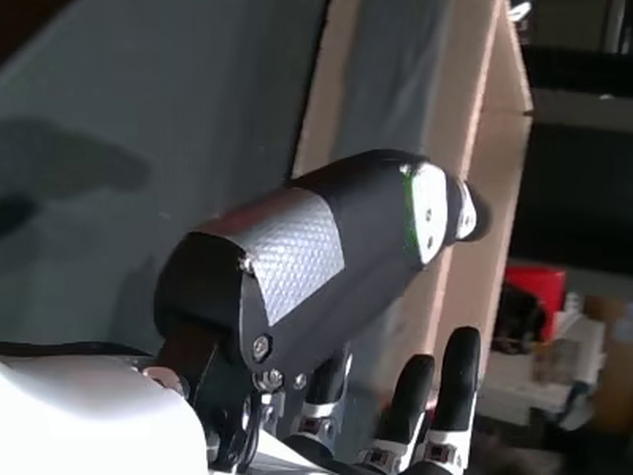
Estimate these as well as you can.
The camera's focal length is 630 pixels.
- depth from camera for the box at (x=402, y=81)
- I'd say 32.6 centimetres.
- Which lies at the greater depth: the point at (x=29, y=19) or the point at (x=510, y=340)?
- The point at (x=510, y=340) is more distant.
- Work out how far the point at (x=416, y=5) is from the camera's viewpoint.
- Approximately 33.2 centimetres.
- distance camera the point at (x=54, y=178)
- It's roughly 19.5 centimetres from the lens.
- The point at (x=513, y=326) vs the point at (x=56, y=254): is the first one nearer the camera? Answer yes or no.
- no
- Looking at this photo, what's the depth of the point at (x=46, y=137)?
- Maybe 19.0 centimetres.
- Determine the distance from the point at (x=56, y=254) to the box at (x=402, y=81).
- approx 19.7 centimetres
- If you stretched a string from the point at (x=510, y=340) straight to the point at (x=513, y=326), how long would it be?
- They're about 5.6 centimetres apart.
